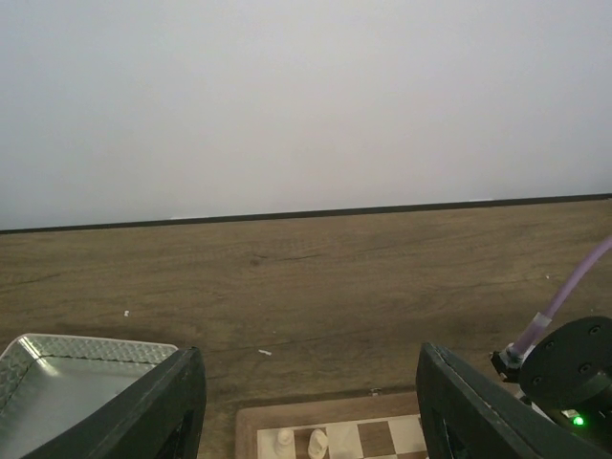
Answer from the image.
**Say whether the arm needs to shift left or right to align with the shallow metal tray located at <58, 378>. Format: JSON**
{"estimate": "left"}

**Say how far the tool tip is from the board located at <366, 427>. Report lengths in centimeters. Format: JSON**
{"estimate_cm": 30.8}

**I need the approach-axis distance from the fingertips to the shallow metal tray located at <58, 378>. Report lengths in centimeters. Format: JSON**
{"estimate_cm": 22.8}

